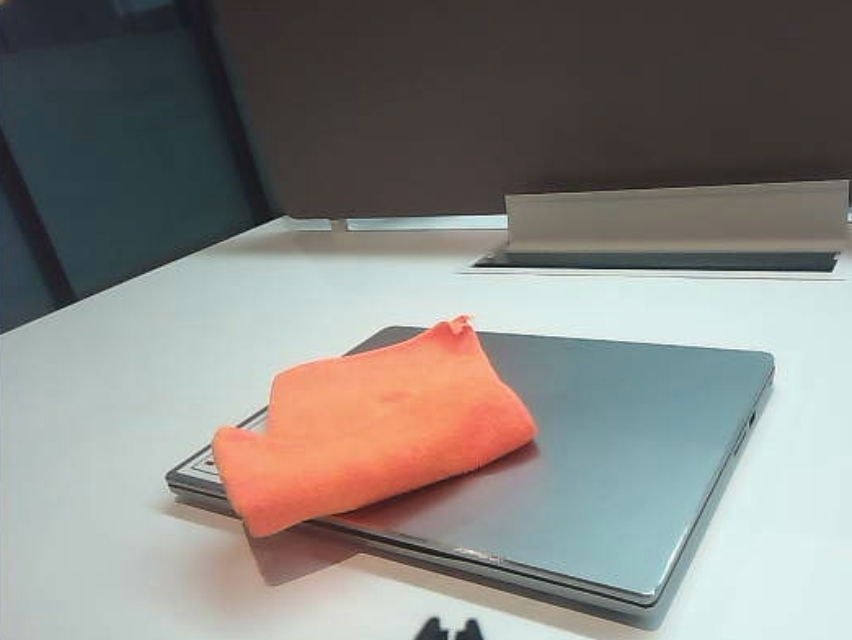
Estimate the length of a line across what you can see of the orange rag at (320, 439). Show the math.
Actual span ≈ 15.4 cm
Opposite edges: (221, 472), (500, 380)
Span in the image = √((500 − 221)² + (472 − 380)²) = 294 px
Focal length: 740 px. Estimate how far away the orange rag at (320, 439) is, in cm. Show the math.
Depth = focal length × actual span ÷ span in the image = 740 × 15.4 ÷ 294 = 38.8 cm
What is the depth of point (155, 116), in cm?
245.5
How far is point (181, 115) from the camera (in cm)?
253.3
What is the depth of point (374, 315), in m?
0.717
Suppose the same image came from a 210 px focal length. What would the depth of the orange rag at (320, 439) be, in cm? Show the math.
Depth = focal length × actual span ÷ span in the image = 210 × 15.4 ÷ 294 = 11.0 cm
